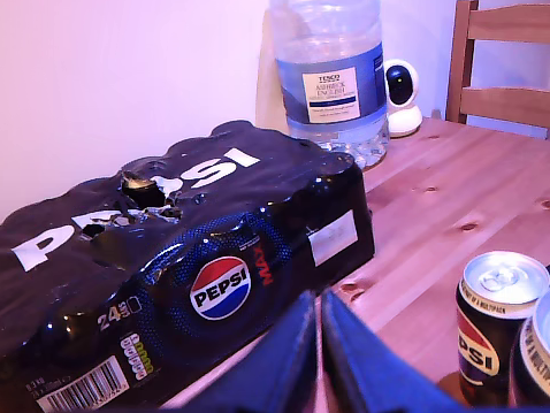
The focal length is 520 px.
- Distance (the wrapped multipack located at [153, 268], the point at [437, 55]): 76.6 centimetres.
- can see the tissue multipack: NO.
